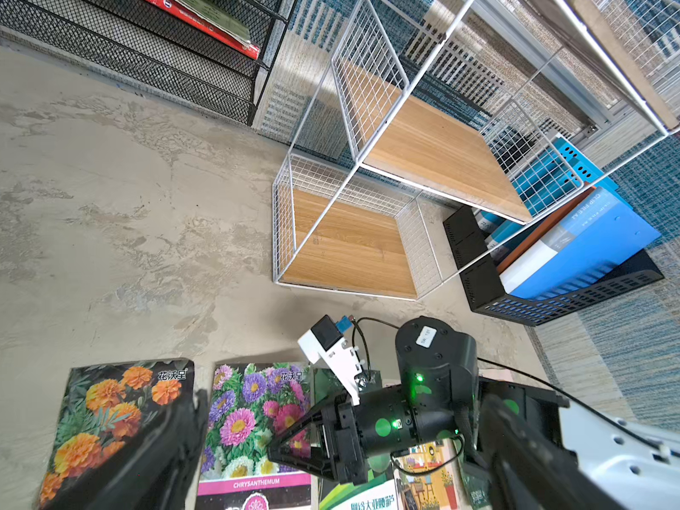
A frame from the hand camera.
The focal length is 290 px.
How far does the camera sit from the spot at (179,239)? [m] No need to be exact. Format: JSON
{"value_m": 0.40}

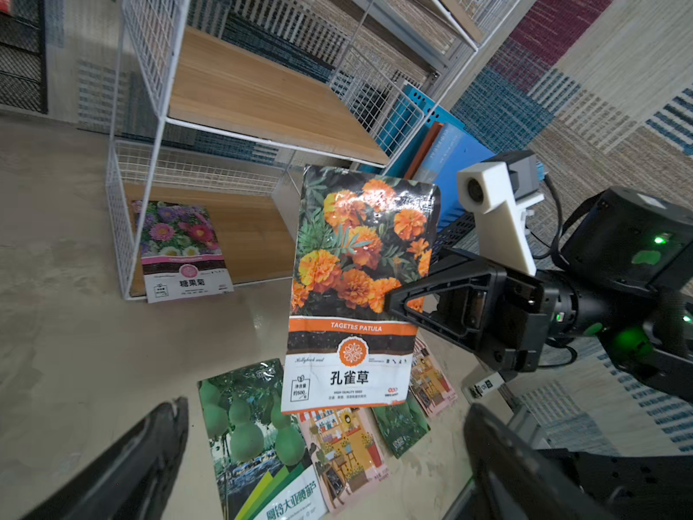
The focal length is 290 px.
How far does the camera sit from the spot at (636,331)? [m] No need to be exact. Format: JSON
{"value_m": 0.25}

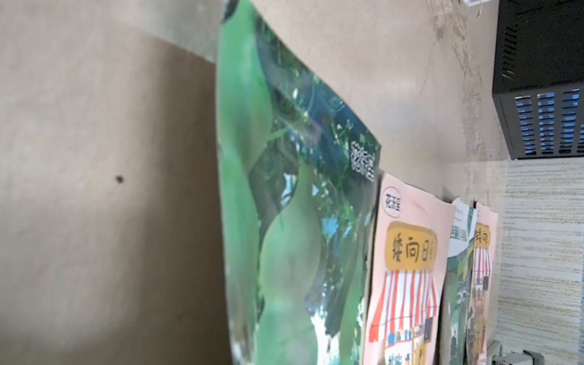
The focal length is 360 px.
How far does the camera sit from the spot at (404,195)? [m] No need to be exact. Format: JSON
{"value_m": 0.18}

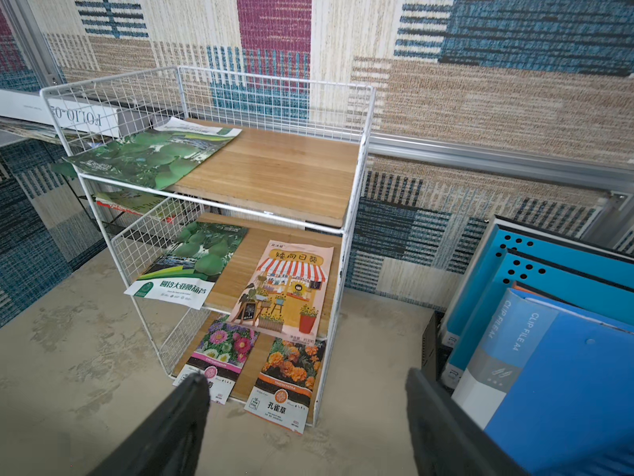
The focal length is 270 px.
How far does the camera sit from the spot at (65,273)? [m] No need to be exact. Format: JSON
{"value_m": 0.75}

